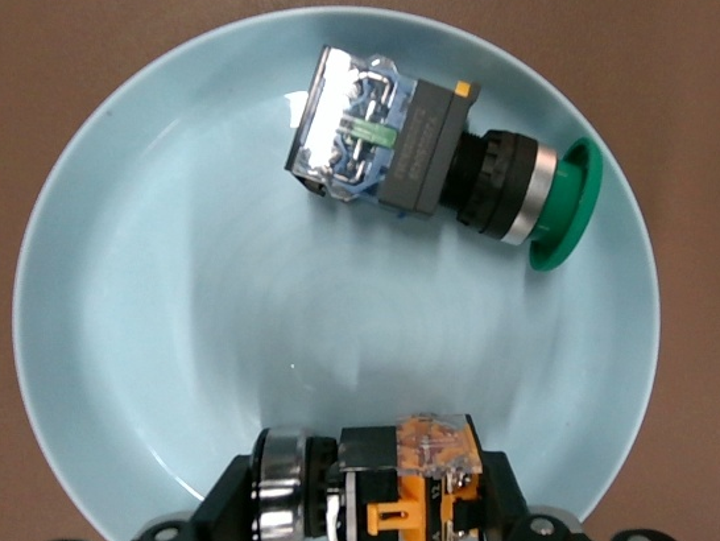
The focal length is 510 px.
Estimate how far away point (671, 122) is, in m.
0.16
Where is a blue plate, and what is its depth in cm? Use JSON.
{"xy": [205, 302], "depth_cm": 16.0}
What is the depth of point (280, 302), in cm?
16.1
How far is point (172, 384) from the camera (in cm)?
16.3
